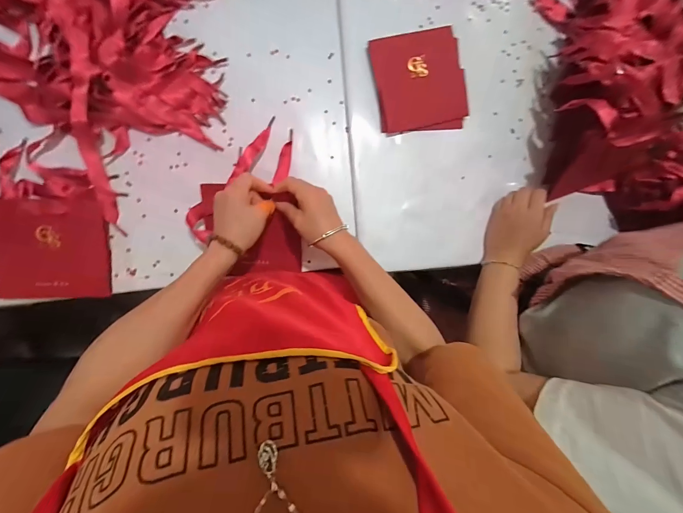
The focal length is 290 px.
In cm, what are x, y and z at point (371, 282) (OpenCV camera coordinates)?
(3.6, 3.1, 35.2)

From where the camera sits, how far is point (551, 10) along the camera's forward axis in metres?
0.485

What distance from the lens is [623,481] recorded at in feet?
0.727

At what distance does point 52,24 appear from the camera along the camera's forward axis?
38.0 cm

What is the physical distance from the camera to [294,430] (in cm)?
15.8

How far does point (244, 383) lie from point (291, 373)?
0.028 m

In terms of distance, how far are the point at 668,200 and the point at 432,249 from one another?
14.04 inches

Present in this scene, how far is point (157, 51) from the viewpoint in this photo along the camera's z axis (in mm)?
404

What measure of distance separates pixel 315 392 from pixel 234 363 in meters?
0.057

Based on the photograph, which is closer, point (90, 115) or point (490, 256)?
point (90, 115)

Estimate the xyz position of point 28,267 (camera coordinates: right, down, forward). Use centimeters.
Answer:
(-44.2, 1.6, 41.0)

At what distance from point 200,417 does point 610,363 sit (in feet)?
1.203

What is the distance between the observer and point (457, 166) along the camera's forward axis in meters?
0.488

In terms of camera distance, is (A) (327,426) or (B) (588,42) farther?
(B) (588,42)

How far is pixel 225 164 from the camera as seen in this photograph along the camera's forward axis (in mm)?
443

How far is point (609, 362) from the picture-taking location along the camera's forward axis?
0.946 feet

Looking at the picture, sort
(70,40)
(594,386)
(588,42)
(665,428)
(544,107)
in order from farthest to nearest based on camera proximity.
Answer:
(544,107)
(588,42)
(70,40)
(594,386)
(665,428)

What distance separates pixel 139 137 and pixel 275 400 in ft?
1.465

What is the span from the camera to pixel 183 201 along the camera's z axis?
442 millimetres

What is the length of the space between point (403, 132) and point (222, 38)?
0.308 meters

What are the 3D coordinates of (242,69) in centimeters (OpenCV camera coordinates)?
(-14.9, -28.2, 43.7)

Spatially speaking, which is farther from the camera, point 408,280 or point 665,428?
point 408,280

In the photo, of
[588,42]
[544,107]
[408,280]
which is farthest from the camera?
[408,280]
